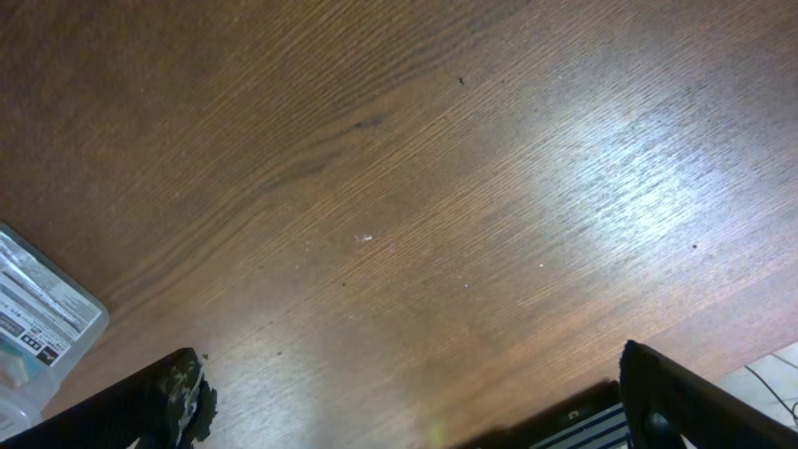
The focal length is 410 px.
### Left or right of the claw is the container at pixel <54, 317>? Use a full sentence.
To center on the container at pixel <54, 317>, the arm must translate left.

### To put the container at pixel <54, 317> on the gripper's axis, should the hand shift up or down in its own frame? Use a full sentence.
For pointing at the container at pixel <54, 317>, the required vertical shift in the gripper's frame is down.

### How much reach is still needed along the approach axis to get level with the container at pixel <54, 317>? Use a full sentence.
Moving straight along its axis, the tool tip reaches the level of the container at pixel <54, 317> after 14.3 cm.

